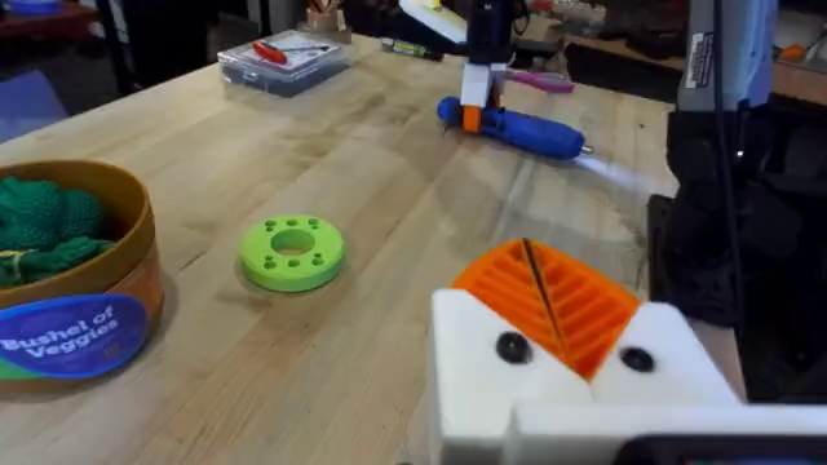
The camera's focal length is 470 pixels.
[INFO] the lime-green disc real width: 8.4 cm
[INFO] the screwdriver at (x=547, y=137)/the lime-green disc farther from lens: the screwdriver
